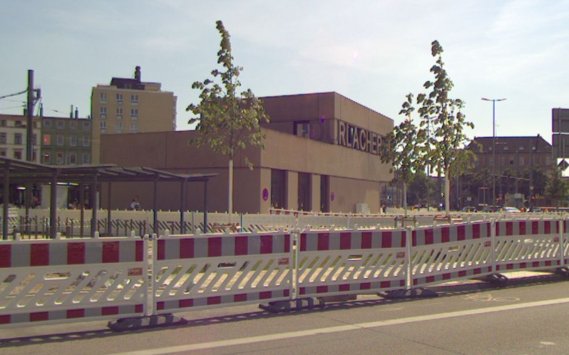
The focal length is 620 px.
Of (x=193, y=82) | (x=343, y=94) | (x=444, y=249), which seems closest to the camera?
(x=193, y=82)

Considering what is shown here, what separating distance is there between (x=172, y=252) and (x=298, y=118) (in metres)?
29.2

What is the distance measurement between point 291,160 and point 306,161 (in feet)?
6.15

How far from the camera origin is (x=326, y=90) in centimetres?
3554

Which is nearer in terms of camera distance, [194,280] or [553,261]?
[194,280]

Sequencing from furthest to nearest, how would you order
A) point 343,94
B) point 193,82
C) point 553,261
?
point 343,94 > point 193,82 > point 553,261

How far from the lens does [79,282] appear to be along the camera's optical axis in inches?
452

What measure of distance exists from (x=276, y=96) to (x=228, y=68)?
21.6 meters

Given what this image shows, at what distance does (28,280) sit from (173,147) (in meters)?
16.8

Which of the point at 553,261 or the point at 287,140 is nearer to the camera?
the point at 553,261

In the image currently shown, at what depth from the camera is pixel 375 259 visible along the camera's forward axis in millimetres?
15022

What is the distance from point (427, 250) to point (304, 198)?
50.3 ft

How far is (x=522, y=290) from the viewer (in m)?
9.82

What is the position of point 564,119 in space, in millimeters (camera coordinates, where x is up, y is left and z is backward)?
(2745, -13807, -30430)

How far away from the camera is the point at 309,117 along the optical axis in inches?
1418

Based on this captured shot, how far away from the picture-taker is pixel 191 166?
28538 millimetres

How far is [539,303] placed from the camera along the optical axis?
839cm

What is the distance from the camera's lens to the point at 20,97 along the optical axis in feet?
89.5

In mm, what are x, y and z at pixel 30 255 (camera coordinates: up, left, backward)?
(-860, 2887, -7012)

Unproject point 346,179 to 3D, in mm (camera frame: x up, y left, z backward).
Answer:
(-91, -3754, -37586)

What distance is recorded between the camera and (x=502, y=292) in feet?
31.5

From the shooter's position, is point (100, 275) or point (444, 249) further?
point (444, 249)

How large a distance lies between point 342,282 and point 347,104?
29535 mm
